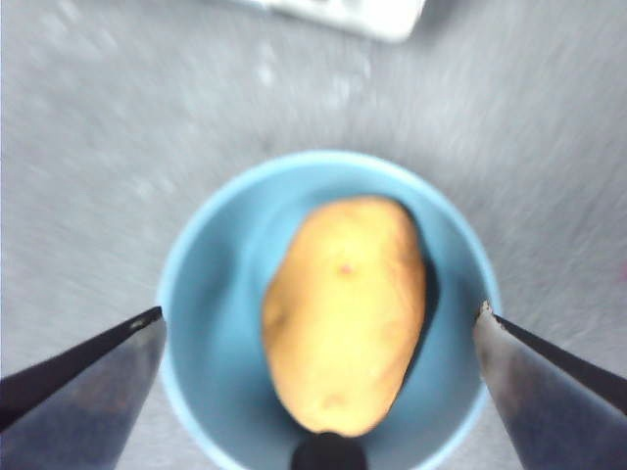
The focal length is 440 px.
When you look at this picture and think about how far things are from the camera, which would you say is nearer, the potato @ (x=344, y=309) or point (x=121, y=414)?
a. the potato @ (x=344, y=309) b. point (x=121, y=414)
b
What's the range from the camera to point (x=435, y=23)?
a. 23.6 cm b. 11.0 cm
a
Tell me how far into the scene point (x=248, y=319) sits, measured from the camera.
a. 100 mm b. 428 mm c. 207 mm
c
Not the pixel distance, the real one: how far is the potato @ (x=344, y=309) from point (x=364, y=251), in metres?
0.022 m.
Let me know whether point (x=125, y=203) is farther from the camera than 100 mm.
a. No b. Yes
b
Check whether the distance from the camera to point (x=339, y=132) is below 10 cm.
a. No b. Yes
a
